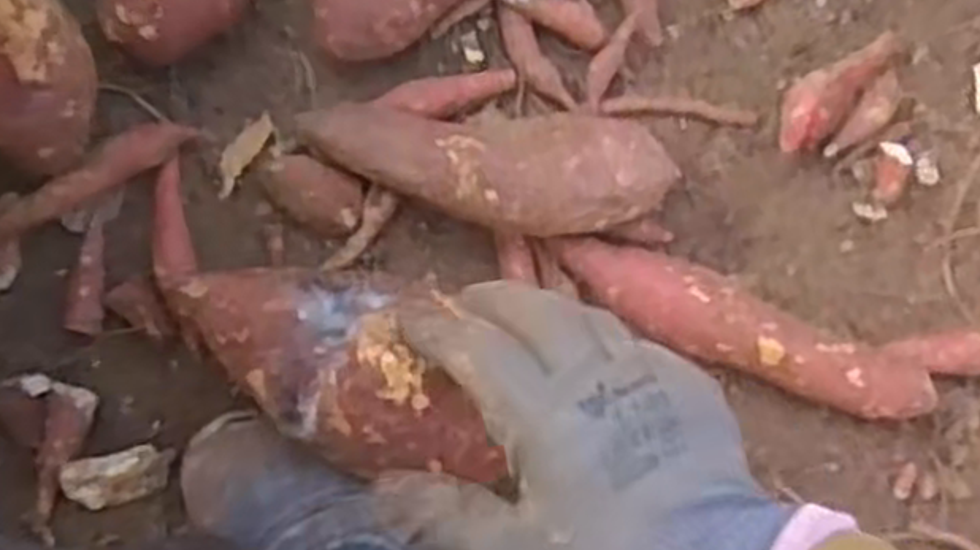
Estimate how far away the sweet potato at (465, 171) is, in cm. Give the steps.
Edges: (308, 145), (674, 162)
Real size ≈ 16.8 cm
Apparent size = √((674 − 308)² + (162 − 145)²) = 366 px
Focal length ≈ 1190 px
Depth = focal length × real size / apparent size = 1190 × 16.8 / 366 = 54.6 cm
